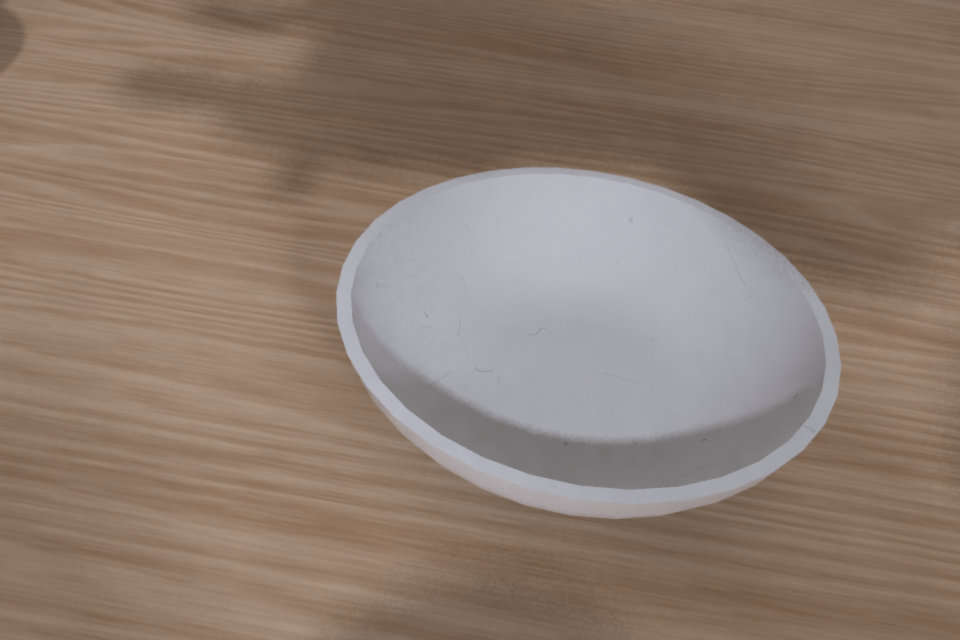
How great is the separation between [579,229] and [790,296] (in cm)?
5.6

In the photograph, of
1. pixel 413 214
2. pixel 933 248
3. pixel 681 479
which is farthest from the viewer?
pixel 933 248

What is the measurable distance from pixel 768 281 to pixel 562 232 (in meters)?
0.053

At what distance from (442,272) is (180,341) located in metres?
0.064

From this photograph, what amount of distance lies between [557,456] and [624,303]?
0.178ft

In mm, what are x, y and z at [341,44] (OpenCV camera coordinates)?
(-52, -103, 336)

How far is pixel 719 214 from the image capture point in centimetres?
22.1

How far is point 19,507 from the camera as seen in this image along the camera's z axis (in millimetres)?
172

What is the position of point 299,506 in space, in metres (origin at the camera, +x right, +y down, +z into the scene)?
(-0.036, 0.037, 0.178)

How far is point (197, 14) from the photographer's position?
34.4cm

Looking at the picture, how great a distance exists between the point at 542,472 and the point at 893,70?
0.270 meters

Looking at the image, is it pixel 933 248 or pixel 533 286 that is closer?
pixel 533 286

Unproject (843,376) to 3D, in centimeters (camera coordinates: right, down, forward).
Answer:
(9.0, 1.4, 22.2)

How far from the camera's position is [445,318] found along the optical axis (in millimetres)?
215

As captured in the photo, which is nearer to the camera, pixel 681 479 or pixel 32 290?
pixel 681 479

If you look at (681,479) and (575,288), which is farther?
(575,288)

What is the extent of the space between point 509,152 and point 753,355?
0.380ft

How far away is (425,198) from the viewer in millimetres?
215

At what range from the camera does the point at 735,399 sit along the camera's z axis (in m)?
0.200

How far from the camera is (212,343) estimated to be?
211mm

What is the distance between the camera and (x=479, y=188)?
22.3 centimetres

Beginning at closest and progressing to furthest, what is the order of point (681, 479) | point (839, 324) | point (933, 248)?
1. point (681, 479)
2. point (839, 324)
3. point (933, 248)

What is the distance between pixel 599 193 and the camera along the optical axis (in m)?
0.230
